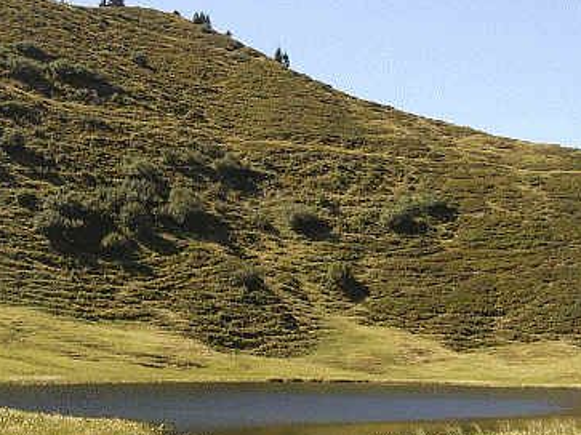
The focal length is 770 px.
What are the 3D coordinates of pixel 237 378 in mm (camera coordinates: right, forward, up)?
(-4422, 64503, -13402)

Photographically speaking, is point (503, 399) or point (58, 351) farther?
point (58, 351)

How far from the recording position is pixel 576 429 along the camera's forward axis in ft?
115

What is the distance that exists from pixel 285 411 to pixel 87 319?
4184 centimetres

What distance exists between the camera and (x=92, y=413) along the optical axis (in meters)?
39.0

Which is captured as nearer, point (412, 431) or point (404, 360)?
point (412, 431)

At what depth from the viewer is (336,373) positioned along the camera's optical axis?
70416mm

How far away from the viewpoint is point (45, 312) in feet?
254

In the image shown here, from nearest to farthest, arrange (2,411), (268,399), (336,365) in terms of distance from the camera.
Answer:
1. (2,411)
2. (268,399)
3. (336,365)

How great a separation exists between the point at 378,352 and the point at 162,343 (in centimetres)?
2192

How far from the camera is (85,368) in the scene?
61323 mm

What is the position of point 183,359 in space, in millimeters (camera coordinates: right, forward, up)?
(-9690, 69643, -12774)

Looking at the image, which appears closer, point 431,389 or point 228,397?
point 228,397

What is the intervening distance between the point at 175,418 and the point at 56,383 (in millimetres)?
19201

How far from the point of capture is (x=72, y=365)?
61.8 m

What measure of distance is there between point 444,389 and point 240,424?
30.2m

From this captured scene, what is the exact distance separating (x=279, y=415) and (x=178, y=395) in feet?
36.3

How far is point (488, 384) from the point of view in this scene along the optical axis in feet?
218

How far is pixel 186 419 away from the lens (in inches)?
1483

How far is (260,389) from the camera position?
56782mm

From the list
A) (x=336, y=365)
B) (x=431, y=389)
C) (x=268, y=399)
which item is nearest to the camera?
(x=268, y=399)

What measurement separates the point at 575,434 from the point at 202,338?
5130cm

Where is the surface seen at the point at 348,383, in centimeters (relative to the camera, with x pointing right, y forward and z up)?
(481, 6531, -1391)
